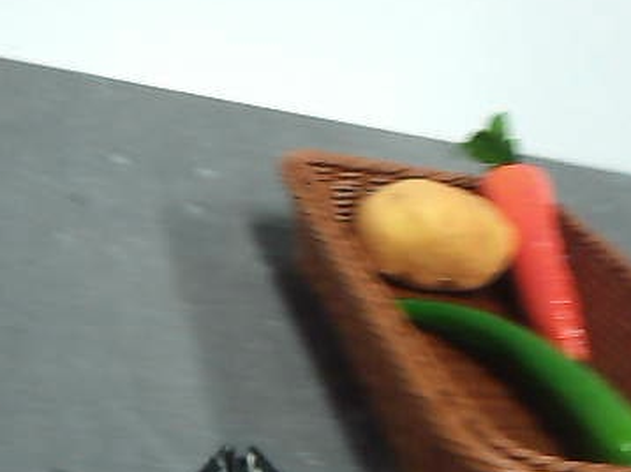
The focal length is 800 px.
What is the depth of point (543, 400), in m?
0.375
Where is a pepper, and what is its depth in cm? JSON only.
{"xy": [607, 427], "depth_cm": 34.0}
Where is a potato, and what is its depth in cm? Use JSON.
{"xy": [434, 236], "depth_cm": 44.7}
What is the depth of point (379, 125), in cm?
81.1
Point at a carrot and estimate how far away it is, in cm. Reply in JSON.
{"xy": [517, 187], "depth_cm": 48.8}
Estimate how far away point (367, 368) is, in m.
0.368
